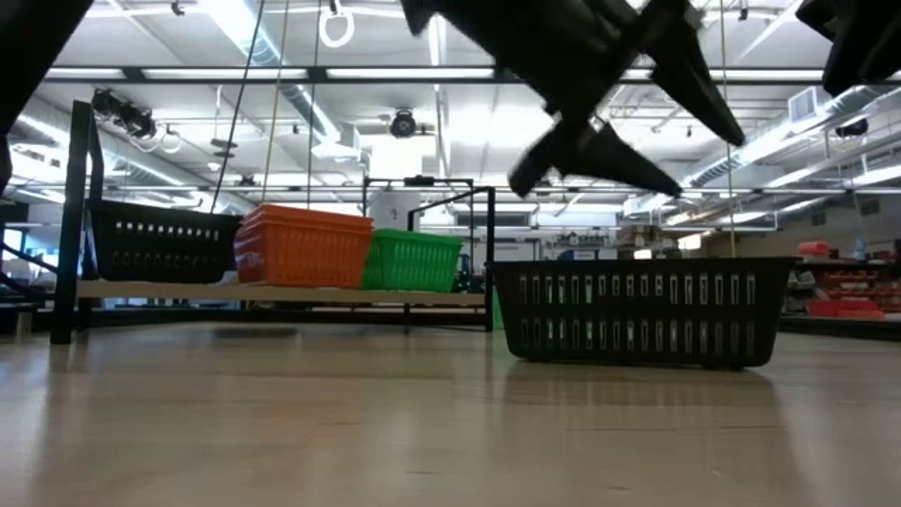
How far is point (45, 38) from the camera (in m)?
0.369
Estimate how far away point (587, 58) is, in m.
0.256
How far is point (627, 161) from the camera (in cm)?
29.7
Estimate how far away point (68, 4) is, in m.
0.368
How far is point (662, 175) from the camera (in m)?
0.298
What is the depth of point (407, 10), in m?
0.283
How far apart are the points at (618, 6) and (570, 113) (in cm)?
7.0
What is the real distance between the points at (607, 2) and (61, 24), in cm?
42.2
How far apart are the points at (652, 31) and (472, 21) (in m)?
0.104
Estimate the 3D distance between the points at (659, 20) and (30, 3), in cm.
44.7
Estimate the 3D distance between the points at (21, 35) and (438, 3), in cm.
33.1
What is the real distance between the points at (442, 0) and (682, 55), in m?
0.144
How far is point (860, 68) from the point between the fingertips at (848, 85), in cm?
2.9
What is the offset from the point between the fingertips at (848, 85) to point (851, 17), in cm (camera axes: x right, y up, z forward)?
1.8, 5.2, 1.9
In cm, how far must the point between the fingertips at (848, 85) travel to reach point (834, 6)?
8.0
